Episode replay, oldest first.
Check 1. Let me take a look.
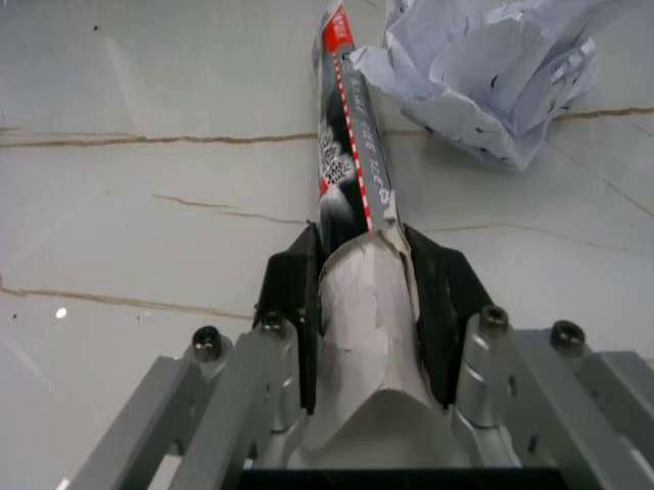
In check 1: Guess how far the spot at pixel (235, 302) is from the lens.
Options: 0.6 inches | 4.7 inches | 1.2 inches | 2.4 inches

4.7 inches

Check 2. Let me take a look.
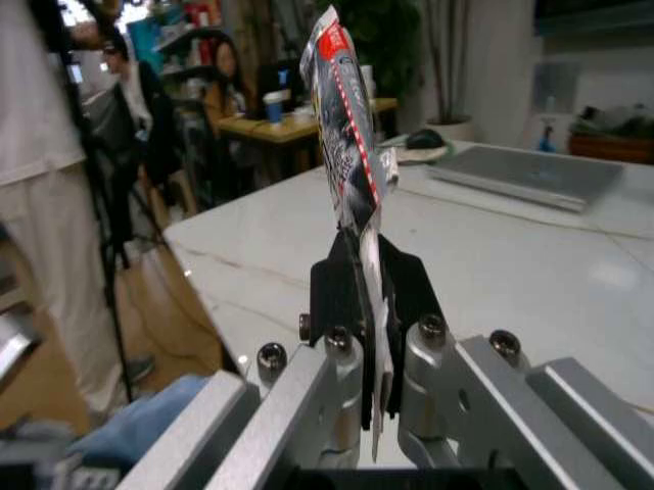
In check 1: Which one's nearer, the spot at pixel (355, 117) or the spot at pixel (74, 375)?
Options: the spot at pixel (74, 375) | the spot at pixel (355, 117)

the spot at pixel (74, 375)

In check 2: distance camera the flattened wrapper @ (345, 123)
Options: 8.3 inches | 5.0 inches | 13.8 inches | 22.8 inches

5.0 inches

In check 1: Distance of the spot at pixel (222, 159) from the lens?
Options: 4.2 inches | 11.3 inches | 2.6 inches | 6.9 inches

6.9 inches

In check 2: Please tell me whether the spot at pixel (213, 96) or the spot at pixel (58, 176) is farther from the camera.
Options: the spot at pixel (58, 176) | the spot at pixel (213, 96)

the spot at pixel (213, 96)

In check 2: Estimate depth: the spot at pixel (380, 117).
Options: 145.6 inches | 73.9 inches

73.9 inches

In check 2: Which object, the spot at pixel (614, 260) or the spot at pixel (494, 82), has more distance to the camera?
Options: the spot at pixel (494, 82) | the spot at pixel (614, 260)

the spot at pixel (494, 82)

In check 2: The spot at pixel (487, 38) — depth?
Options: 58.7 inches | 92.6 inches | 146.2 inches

92.6 inches

